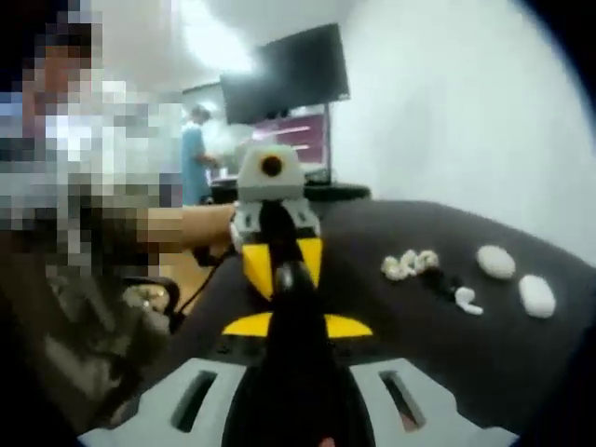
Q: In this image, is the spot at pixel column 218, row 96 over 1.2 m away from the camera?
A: Yes
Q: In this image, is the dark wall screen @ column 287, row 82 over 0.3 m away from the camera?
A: Yes
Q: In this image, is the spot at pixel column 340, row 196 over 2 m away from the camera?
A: No
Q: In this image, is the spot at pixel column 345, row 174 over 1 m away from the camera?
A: Yes
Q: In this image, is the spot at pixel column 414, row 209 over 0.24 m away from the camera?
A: Yes
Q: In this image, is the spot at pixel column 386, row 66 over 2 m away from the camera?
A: No
